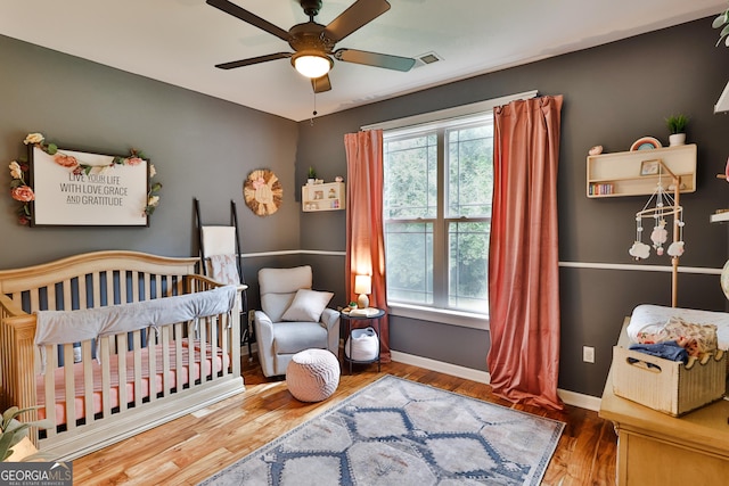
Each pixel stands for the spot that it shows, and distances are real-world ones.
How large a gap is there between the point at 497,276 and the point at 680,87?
67.6 inches

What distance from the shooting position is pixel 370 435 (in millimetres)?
2400

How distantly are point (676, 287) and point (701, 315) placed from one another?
481 mm

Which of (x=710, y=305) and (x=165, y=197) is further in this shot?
(x=165, y=197)

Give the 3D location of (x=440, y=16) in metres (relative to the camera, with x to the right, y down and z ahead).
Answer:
(0.47, -1.39, 2.27)

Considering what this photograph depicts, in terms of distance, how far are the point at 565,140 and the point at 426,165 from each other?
47.8 inches

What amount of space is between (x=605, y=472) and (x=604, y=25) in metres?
2.70

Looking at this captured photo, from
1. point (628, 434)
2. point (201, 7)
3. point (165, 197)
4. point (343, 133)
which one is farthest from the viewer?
point (343, 133)

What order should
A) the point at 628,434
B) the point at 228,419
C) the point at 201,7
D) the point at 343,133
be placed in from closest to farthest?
the point at 628,434 < the point at 201,7 < the point at 228,419 < the point at 343,133

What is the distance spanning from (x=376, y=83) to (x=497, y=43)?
111 cm

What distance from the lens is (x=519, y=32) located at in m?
2.46

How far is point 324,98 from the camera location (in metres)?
3.71

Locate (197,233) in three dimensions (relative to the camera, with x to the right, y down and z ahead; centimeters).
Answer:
(-160, -9, 354)

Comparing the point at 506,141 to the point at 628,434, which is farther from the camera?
the point at 506,141

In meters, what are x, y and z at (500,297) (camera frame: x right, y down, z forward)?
(1.12, 0.45, 3.03)

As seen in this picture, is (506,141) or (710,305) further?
(506,141)

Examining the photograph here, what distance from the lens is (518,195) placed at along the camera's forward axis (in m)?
2.85

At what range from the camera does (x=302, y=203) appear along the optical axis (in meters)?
4.47

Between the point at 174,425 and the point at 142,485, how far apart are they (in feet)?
2.08

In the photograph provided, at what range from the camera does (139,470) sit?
207 centimetres

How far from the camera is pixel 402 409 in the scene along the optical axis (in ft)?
9.02

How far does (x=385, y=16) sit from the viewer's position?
7.39 ft

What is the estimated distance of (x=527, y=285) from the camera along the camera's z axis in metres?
2.85
